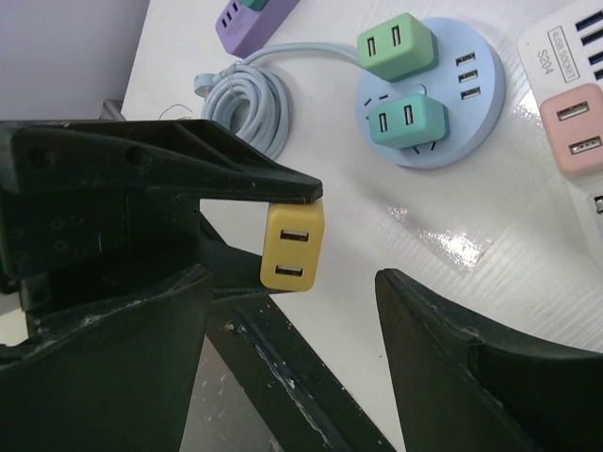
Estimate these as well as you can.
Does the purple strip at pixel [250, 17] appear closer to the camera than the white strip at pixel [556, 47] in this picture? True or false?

false

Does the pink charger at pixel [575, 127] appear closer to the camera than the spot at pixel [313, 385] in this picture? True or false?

true

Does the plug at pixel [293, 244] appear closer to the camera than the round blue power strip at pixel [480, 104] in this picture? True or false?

true

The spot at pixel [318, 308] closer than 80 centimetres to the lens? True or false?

true

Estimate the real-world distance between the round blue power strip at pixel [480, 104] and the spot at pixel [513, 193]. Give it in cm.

6.9 centimetres

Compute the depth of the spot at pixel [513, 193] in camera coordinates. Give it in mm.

262 millimetres

